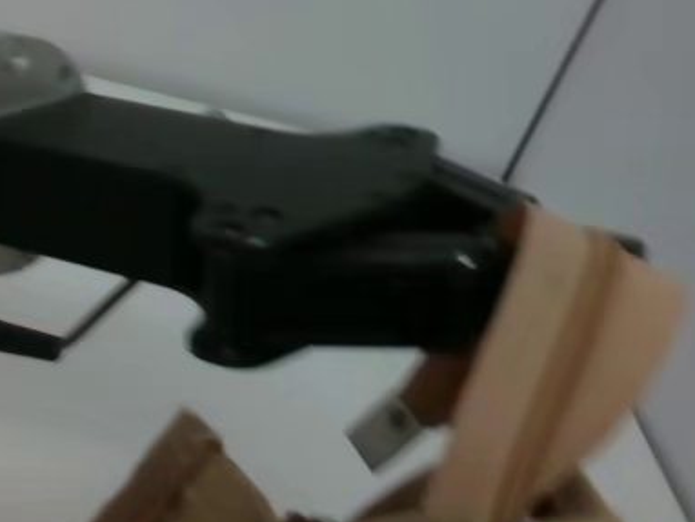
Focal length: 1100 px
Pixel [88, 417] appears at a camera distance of 0.487m.
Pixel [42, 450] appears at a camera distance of 0.465m.
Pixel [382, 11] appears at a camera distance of 0.731m.
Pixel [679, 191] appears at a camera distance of 0.634m.
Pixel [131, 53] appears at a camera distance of 0.724m.
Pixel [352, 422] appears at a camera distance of 0.547m.
